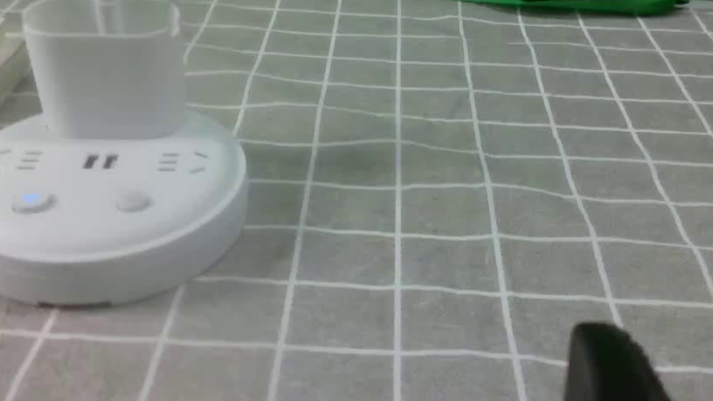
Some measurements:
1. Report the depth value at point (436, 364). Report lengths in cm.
31.9 centimeters
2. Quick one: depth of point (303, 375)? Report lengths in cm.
31.1 centimeters
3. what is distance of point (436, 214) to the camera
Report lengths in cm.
39.8 centimeters
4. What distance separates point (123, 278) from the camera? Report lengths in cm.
33.4 centimeters
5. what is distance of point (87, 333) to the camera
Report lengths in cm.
32.3 centimeters
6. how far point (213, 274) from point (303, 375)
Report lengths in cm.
7.1 centimeters
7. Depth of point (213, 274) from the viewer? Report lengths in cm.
35.3 centimeters
